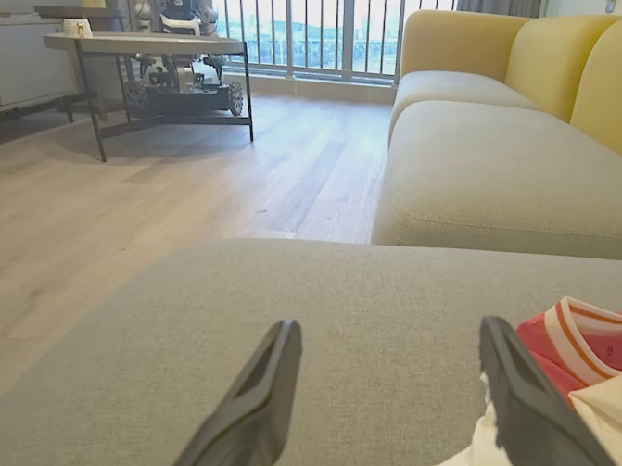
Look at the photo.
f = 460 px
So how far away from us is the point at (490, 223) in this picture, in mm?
642 mm
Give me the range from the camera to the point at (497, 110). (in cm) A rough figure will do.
128 cm
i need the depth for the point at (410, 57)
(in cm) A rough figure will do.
231 cm
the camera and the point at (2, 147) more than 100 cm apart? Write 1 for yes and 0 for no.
1
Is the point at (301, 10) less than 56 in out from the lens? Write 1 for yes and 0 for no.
0
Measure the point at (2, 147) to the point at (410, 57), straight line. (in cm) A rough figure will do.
182 cm
